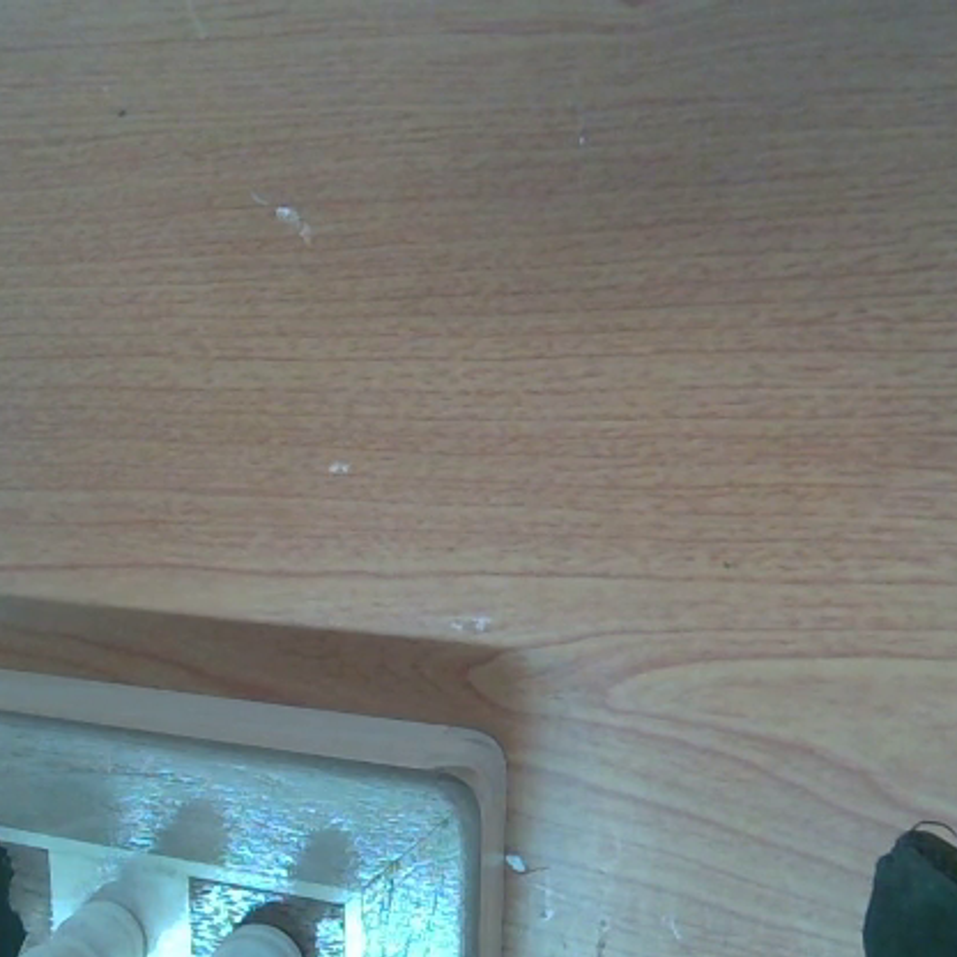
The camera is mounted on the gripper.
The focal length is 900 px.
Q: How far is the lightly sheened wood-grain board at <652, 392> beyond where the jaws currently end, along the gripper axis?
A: 3.1 in from the fingertips.
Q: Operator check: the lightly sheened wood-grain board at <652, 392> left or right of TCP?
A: I'm going with right.
